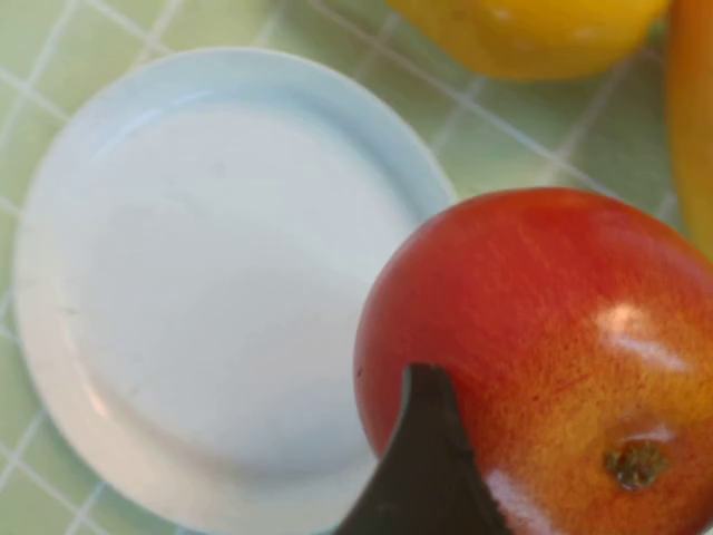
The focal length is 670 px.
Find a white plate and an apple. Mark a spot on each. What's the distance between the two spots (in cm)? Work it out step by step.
White plate: at (202, 280), depth: about 28.2 cm
Apple: at (535, 336), depth: about 11.4 cm
Difference across the image: about 9.4 cm
Depth difference = 28.2 - 11.4 = 16.8 cm
Straight-line distance = sqrt(difference across the image^2 + depth difference^2) = sqrt(9.4^2 + 16.8^2) = 19.3 cm
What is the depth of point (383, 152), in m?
0.258
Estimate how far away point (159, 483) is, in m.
0.277
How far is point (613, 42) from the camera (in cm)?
19.9
